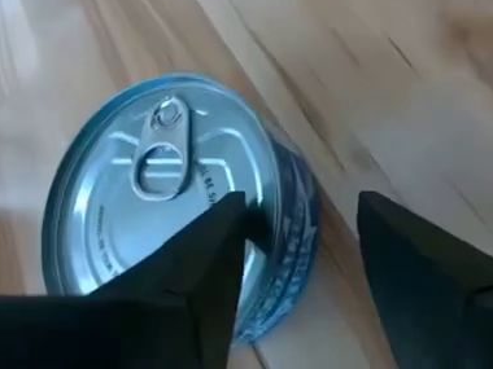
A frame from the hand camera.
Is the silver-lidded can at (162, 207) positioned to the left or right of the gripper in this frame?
The silver-lidded can at (162, 207)? left.
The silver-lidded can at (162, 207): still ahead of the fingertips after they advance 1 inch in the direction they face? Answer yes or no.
No
